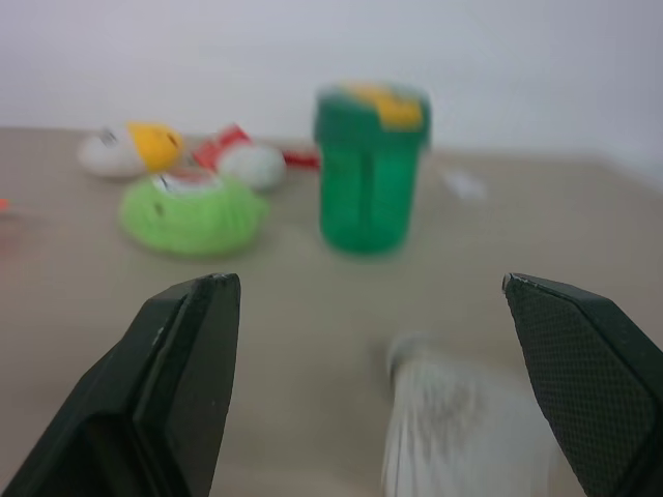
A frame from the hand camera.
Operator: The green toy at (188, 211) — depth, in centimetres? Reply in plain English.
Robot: The green toy at (188, 211) sits 28.0 cm from the camera.
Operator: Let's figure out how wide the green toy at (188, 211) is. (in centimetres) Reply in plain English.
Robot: The width of the green toy at (188, 211) is 6.8 cm.
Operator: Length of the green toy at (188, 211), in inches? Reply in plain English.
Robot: At full length, the green toy at (188, 211) measures close to 4.0 in.
